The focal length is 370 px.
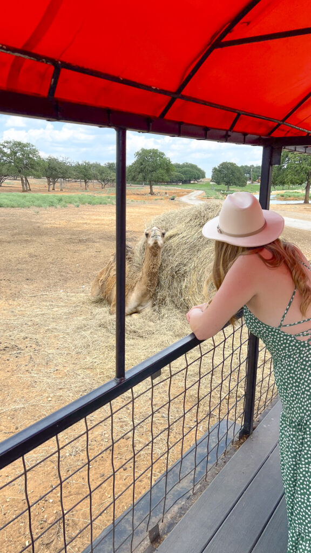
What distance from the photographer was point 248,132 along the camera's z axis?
190 centimetres

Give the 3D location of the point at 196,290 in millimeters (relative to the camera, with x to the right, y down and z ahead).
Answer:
(713, 250, 6527)

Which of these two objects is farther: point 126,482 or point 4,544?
point 126,482

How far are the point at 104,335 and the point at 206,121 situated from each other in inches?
183

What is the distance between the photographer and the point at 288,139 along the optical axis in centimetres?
213

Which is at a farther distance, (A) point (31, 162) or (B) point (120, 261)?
(A) point (31, 162)

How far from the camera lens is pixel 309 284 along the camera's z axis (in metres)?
1.27

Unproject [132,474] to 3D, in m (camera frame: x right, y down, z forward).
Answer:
(-0.19, 1.58, 2.96)

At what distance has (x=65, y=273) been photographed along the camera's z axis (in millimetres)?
10289

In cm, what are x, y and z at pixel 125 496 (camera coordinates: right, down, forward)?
(-22, 165, 280)

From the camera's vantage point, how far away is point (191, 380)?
14.9ft

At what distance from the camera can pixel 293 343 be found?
1313 millimetres

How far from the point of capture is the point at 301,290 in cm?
126

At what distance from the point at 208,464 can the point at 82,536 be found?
95 centimetres

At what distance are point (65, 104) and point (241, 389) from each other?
3.92 m

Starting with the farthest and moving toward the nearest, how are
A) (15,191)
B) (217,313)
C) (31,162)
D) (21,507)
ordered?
(15,191) > (31,162) > (21,507) > (217,313)

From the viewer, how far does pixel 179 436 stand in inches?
139

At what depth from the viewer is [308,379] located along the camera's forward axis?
1.33m

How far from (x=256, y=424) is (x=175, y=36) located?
240cm

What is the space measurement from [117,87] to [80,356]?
4.49 m

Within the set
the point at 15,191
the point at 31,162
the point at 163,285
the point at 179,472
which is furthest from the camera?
the point at 15,191

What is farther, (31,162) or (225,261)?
(31,162)

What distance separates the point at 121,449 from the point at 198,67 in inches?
120
